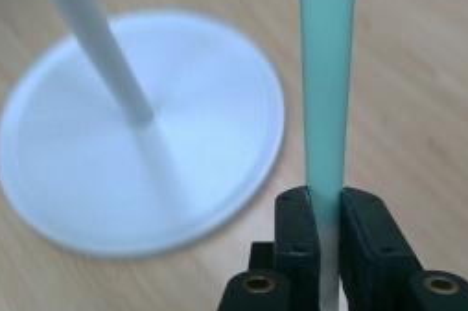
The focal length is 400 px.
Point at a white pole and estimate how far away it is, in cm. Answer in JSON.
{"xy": [74, 11], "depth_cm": 20.2}
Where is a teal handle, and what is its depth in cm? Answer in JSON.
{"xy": [330, 70], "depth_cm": 8.3}
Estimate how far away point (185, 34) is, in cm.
32.6
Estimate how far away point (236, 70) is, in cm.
30.9
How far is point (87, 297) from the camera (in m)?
0.25
